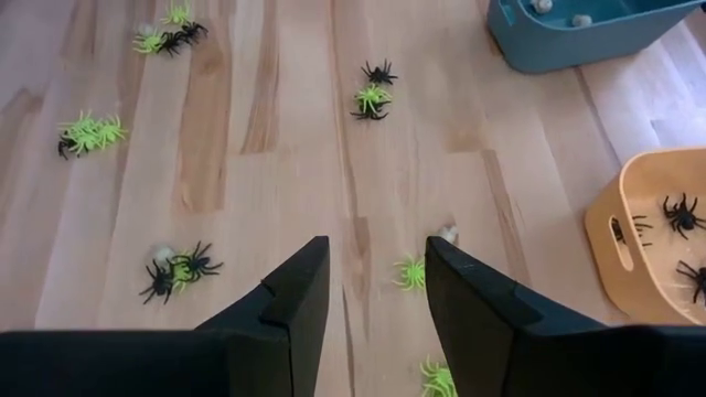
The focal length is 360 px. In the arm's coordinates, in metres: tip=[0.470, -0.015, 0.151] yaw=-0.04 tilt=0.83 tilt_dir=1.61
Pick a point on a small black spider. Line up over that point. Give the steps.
Small black spider: pixel (697, 276)
Where the gripper would land: (384, 321)
Offset right in the image ~ 0.210 m
Offset up in the image ~ 0.026 m
Image right, in the arm's axes = (cos(yaw), sin(yaw)) = (cos(-0.04), sin(-0.04)) = (0.999, -0.040)
Image up, in the arm's axes = (-sin(yaw), cos(yaw)) = (0.040, 0.999)
Move = offset right * image right + offset up * image up = 0.210 * (0.999, -0.040) + 0.026 * (0.040, 0.999) = (0.211, 0.018) m
New position = tip + move = (0.470, -0.015) + (0.211, 0.018) = (0.681, 0.003) m
Distance to move = sqrt(0.211**2 + 0.018**2) = 0.212 m
Already lined up (within 0.02 m)? 0.212 >= 0.02, so no
